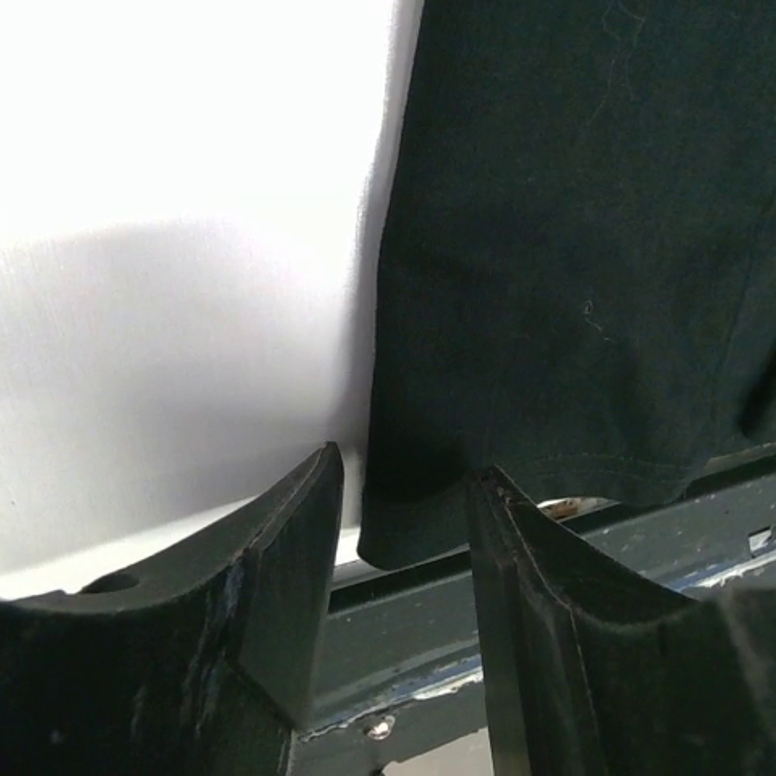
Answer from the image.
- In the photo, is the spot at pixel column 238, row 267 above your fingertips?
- yes
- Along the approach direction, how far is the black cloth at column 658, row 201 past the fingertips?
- 4.1 cm
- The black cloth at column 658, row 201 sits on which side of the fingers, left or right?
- right
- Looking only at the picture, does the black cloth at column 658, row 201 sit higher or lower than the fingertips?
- higher
